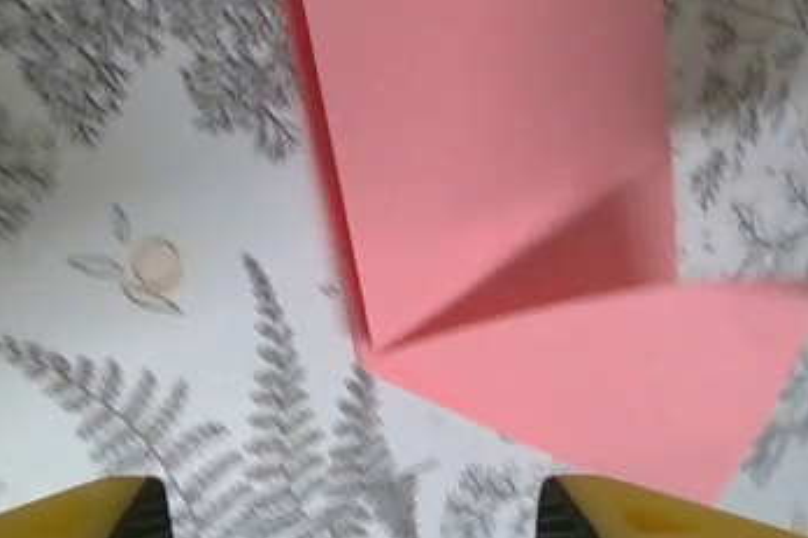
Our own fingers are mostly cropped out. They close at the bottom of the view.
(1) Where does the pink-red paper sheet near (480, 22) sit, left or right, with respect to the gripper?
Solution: right
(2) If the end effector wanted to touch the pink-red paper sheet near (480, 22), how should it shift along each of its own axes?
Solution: 0.025 m right; 0.024 m up; 0.101 m forward
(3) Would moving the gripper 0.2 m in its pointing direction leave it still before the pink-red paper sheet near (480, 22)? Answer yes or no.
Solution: no
